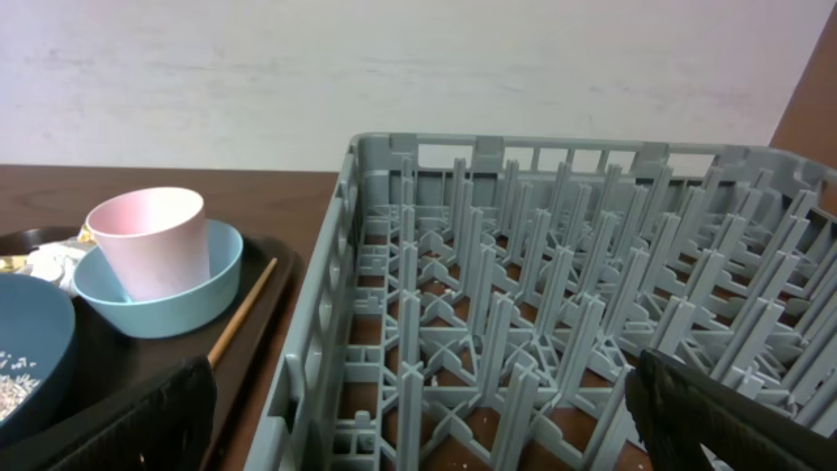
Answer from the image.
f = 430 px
[request] How far forward along the approach axis does the large dark brown serving tray @ 120,360 sit relative to the gripper's fingertips?
[reply] 158 mm
[request] Does the wooden stick @ 239,315 lie left or right of the jaws?
[reply] Left
[request] Would the wooden stick @ 239,315 remain out ahead of the end effector after it moves 300 mm forward? (Y/N)
[reply] N
